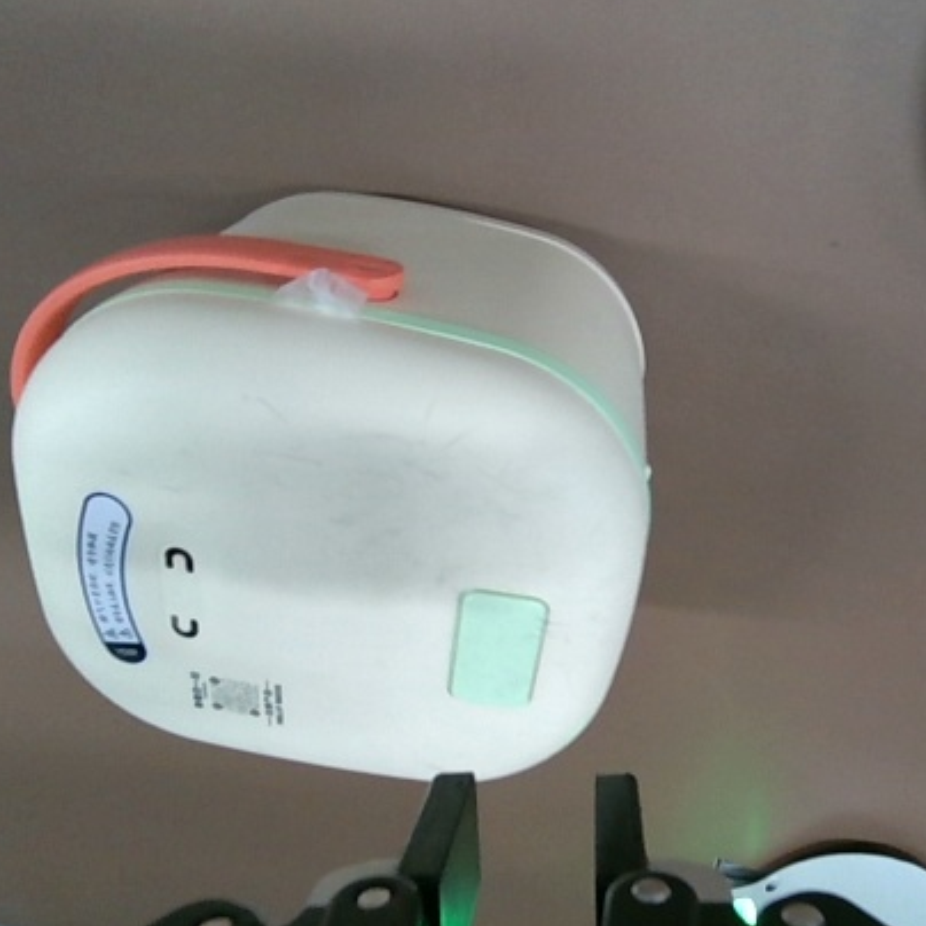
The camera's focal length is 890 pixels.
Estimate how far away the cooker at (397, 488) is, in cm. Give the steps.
Real span: about 17.9 cm
Edge pixels: (11, 433), (649, 524)
Span in pixels = sqrt((649 - 11)^2 + (524 - 433)^2) = 644 px
Distance = focal length * real span / span in pixels = 890 * 17.9 / 644 = 24.7 cm
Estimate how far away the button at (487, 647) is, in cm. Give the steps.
Real span: about 2.6 cm
Edge pixels: (454, 642), (540, 656)
Span in pixels = sqrt((540 - 454)^2 + (656 - 642)^2) = 87 px
Distance = focal length * real span / span in pixels = 890 * 2.6 / 87 = 26.6 cm
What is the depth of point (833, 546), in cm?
45.7
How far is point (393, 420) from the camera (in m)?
0.229
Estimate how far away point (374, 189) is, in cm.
37.5
